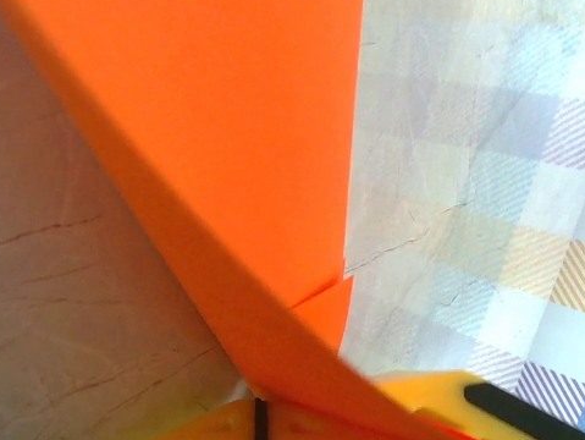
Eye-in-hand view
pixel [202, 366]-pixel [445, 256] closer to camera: pixel [202, 366]
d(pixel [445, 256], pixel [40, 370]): 6.4 inches
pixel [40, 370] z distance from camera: 2.4 inches
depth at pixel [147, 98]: 2.5 inches
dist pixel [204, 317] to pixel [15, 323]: 1.3 inches
